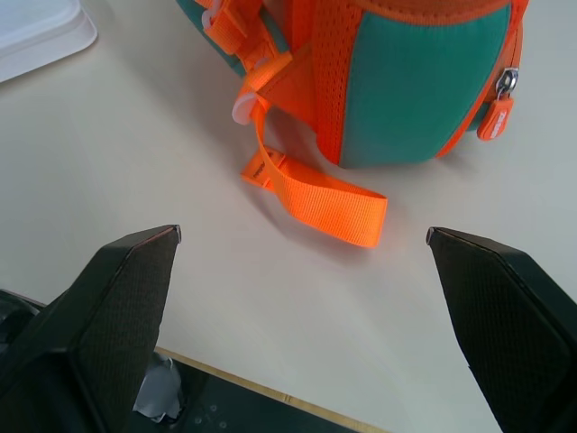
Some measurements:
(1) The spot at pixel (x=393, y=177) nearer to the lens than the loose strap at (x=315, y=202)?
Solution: no
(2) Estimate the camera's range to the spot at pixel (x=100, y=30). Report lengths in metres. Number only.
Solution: 0.261
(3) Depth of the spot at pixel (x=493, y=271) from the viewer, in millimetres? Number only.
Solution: 72
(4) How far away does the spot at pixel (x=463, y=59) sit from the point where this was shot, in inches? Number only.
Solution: 4.7
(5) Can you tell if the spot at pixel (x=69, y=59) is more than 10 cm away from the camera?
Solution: yes
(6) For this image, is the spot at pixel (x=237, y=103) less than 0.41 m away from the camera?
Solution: yes
